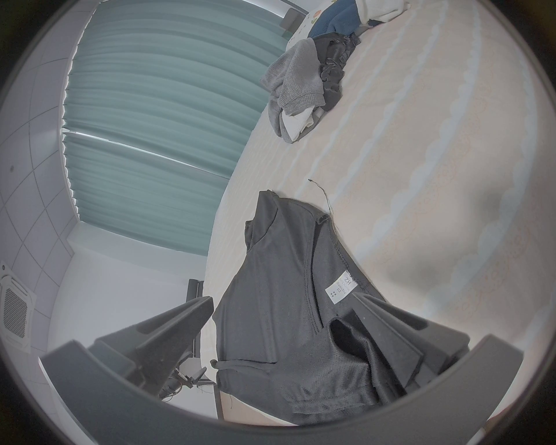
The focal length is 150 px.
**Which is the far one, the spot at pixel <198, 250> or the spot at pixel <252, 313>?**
That's the spot at pixel <198, 250>.

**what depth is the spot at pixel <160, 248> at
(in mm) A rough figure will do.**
The depth is 2156 mm.

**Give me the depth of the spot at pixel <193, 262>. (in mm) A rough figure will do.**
Close to 2360 mm.

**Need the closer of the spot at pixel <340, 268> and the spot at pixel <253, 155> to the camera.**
Pretty sure it's the spot at pixel <340, 268>.

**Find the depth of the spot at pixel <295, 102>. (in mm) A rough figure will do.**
Somewhere near 226 mm.

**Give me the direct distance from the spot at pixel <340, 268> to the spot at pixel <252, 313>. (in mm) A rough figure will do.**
About 221 mm, straight-line.

